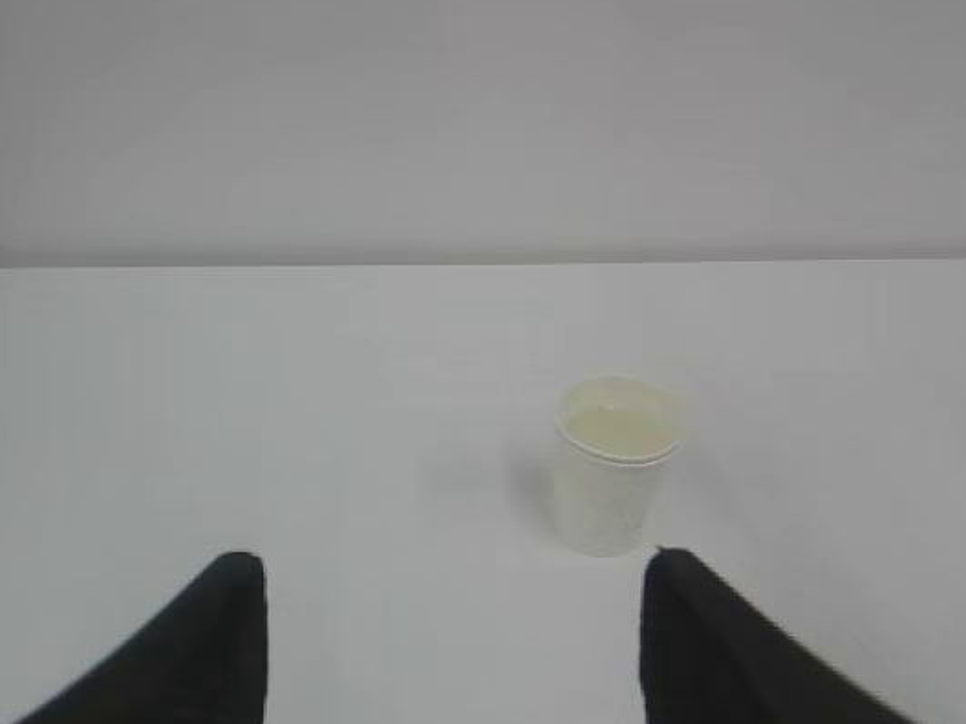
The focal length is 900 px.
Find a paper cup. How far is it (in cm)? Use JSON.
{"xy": [611, 463], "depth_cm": 46.2}
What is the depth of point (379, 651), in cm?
45.4
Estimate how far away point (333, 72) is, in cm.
65.7
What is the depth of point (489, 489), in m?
0.548
